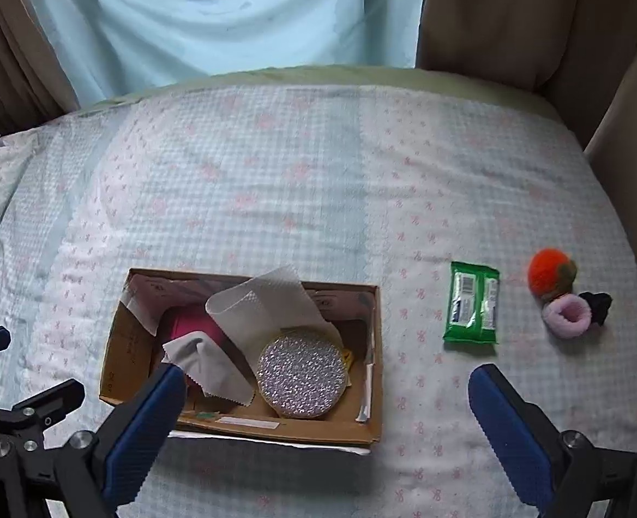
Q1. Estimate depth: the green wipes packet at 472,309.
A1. 400 mm

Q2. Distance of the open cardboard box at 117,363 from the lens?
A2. 343 mm

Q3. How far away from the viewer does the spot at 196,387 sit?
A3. 389 mm

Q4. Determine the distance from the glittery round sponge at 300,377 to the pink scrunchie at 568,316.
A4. 370 mm

